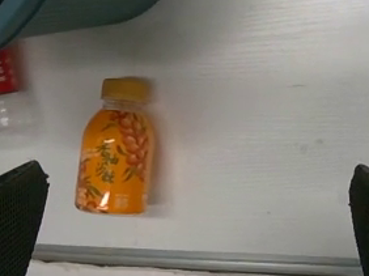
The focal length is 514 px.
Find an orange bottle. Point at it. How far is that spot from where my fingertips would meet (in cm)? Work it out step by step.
Where the fingertips would meet: at (195, 174), depth: about 14.9 cm
Orange bottle: at (114, 163), depth: about 43.3 cm
Forward = object depth - fingertip depth = 43.3 - 14.9 = 28.4 cm
Right of the fingertips: about -8.1 cm
Down from the fingertips: about 2.3 cm
Distance = sqrt(forward^2 + right^2 + down^2) = sqrt(28.4^2 + (-8.1)^2 + 2.3^2) = 29.6 cm
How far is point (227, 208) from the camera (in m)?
0.480
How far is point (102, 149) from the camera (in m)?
0.433
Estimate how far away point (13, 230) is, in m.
0.128
